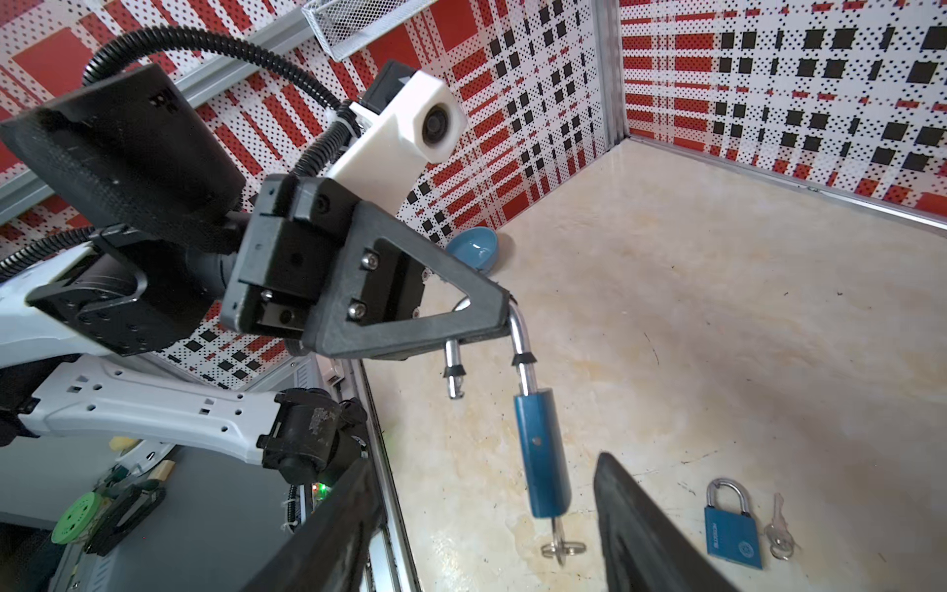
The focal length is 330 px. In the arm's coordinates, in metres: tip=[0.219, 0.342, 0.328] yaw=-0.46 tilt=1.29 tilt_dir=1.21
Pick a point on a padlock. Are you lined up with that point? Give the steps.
Padlock: pixel (731, 529)
Where the gripper would land if lowered straight down: below the image
Gap right in the image ≈ 0.127 m
Gap up in the image ≈ 0.038 m
Image right, in the arm's axes = (cos(yaw), sin(yaw)) = (cos(-0.46), sin(-0.46)) = (0.896, -0.444)
Image up, in the arm's axes = (-sin(yaw), cos(yaw)) = (0.444, 0.896)
Move = gap right · image right + gap up · image up = 0.127 · (0.896, -0.444) + 0.038 · (0.444, 0.896) = (0.131, -0.022) m
New position = tip + move = (0.219, 0.342) + (0.131, -0.022) = (0.350, 0.320) m
Distance to move = √(0.131² + (-0.022)²) = 0.133 m
Lined up (within 0.02 m)? 0.133 ≥ 0.02, so no
